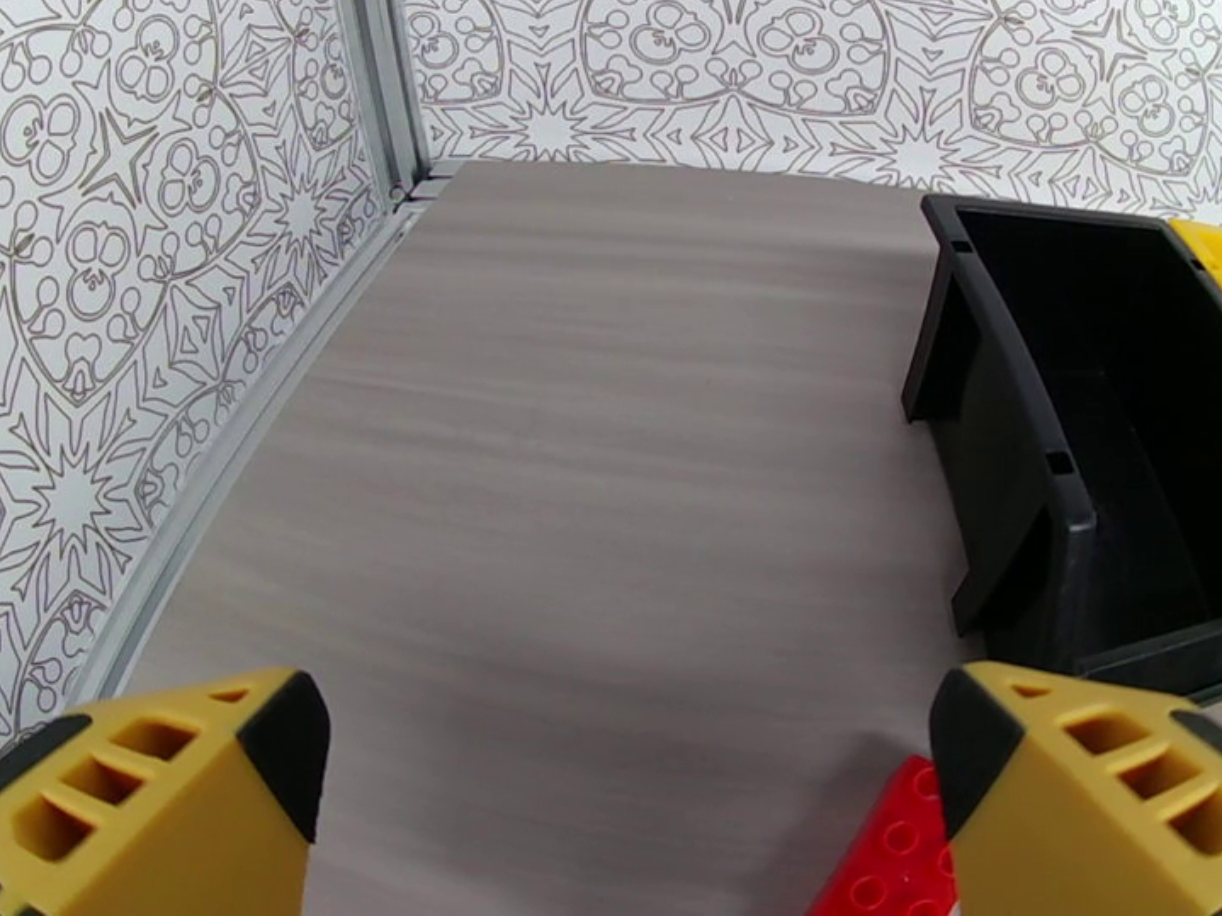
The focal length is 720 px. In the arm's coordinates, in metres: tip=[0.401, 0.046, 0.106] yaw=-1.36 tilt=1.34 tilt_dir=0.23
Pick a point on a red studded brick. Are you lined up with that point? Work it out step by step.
Red studded brick: at (901, 845)
Spot straight below the gripper: (627, 859)
Error right in the picture: about 0.067 m
Error up in the picture: about -0.009 m
Picture right, in the arm's axes = (cos(yaw), sin(yaw)) = (cos(-1.36), sin(-1.36)) = (0.209, -0.978)
Picture up, in the arm's axes = (-sin(yaw), cos(yaw)) = (0.978, 0.209)
Move = error right * picture right + error up * picture up = 0.067 * (0.209, -0.978) + (-0.009) * (0.978, 0.209) = (0.005, -0.067) m
Target = tip + move = (0.401, 0.046) + (0.005, -0.067) = (0.406, -0.021) m
Distance to move = sqrt(0.005^2 + (-0.067)^2) = 0.067 m
Lined up (within 0.02 m)? 0.067 >= 0.02, so no
